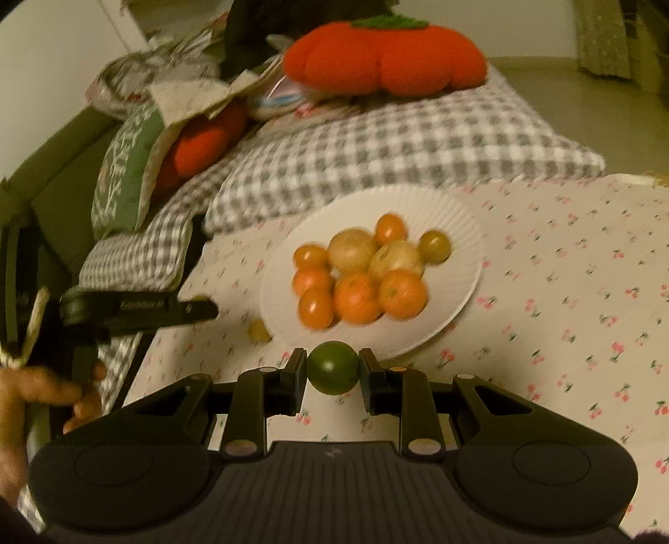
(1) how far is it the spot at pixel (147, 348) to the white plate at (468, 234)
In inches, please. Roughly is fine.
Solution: ~17 inches
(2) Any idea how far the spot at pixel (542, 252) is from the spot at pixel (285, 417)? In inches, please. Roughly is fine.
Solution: ~11 inches
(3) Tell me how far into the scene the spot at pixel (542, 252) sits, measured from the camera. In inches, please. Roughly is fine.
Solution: ~10 inches
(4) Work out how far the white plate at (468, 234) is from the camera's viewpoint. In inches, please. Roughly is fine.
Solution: ~10 inches
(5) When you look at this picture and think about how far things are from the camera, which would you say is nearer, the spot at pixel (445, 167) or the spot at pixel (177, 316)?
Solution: The spot at pixel (177, 316)
